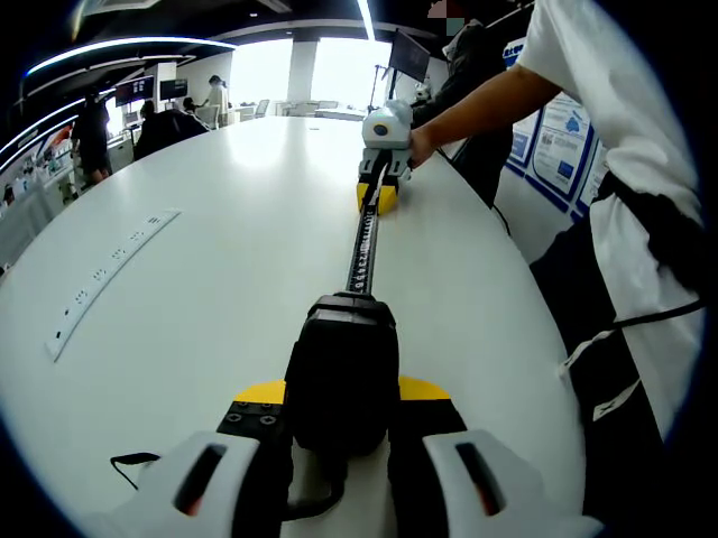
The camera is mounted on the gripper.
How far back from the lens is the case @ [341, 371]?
88 mm
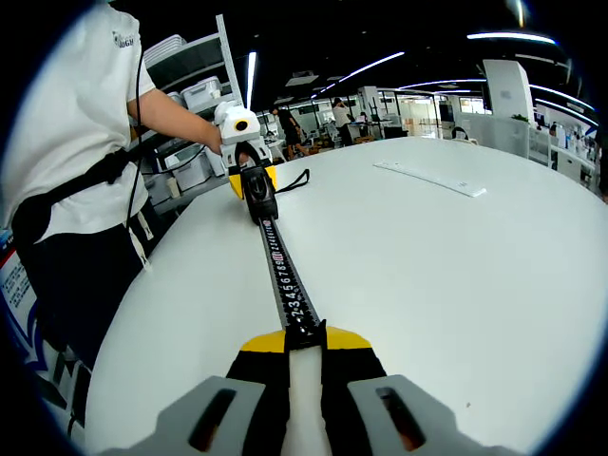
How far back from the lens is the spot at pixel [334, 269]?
182 mm
